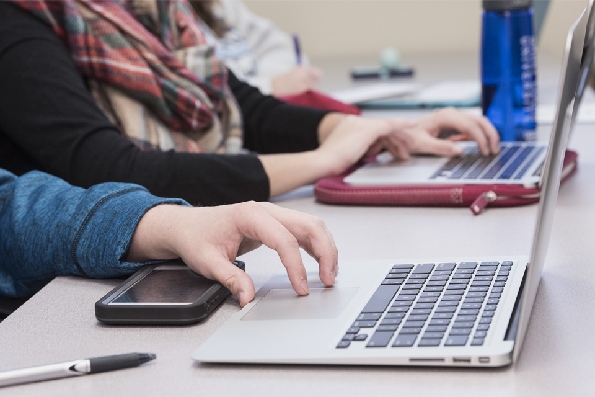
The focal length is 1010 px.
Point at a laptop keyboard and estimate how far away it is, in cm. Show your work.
Location: (431, 305)
Opposite edges: (336, 345), (505, 284)
Size in the image = sqrt((505 - 336)**2 + (345 - 284)**2) = 180 px
Actual size ~ 12.7 cm
Depth = focal length * actual size / size in the image = 1010 * 12.7 / 180 = 71.3 cm
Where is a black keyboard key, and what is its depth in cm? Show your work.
Location: (380, 299)
Opposite edges: (361, 312), (397, 285)
Size in the image = sqrt((397 - 361)**2 + (312 - 285)**2) = 45 px
Actual size ~ 3.3 cm
Depth = focal length * actual size / size in the image = 1010 * 3.3 / 45 = 74.1 cm
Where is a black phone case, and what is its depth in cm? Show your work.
Location: (159, 310)
Opposite edges: (95, 312), (229, 294)
Size in the image = sqrt((229 - 95)**2 + (312 - 294)**2) = 135 px
Actual size ~ 10.2 cm
Depth = focal length * actual size / size in the image = 1010 * 10.2 / 135 = 76.3 cm
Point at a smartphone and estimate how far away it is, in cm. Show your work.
Location: (162, 296)
Opposite edges: (95, 307), (243, 269)
Size in the image = sqrt((243 - 95)**2 + (307 - 269)**2) = 153 px
Actual size ~ 11.8 cm
Depth = focal length * actual size / size in the image = 1010 * 11.8 / 153 = 77.9 cm
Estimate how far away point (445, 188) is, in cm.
101.9
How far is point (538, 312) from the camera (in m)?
0.73
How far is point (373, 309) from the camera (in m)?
0.72
